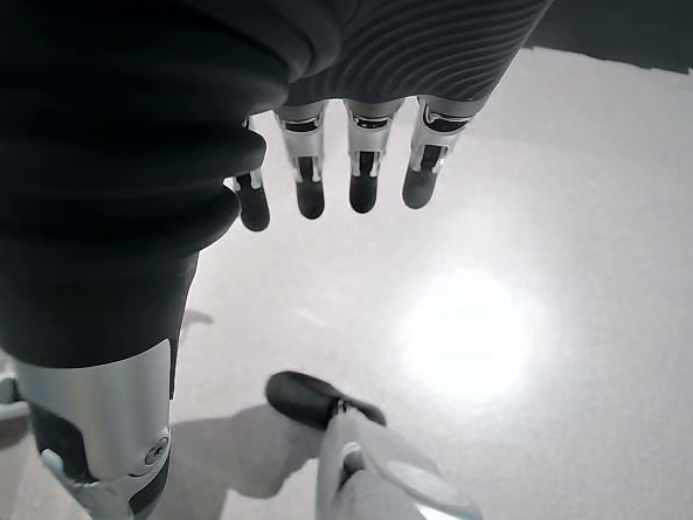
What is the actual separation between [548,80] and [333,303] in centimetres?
50.8

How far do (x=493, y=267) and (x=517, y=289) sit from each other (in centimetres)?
4.7

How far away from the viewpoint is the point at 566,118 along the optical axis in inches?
23.44

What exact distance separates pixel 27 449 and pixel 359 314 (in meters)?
0.525

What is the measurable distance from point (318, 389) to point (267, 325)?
125 mm

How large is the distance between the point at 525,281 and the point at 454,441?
25.9cm

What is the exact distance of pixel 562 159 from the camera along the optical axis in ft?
1.921

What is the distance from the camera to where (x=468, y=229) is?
1.880 ft

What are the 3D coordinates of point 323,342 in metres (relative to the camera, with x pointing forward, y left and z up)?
(0.553, 0.036, -0.128)

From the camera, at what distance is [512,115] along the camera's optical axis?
0.599 metres

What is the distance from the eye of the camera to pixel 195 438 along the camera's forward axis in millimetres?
534

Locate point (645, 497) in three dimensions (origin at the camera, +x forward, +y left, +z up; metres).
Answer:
(0.504, -0.414, -0.328)

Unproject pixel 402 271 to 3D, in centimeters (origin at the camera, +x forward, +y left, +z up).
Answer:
(56.6, -8.8, -1.9)

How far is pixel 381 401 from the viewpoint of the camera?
21.15 inches

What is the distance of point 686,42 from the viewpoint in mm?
613

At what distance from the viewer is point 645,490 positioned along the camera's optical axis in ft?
1.658

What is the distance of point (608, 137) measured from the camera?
589 mm

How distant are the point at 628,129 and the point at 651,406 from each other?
0.423 m
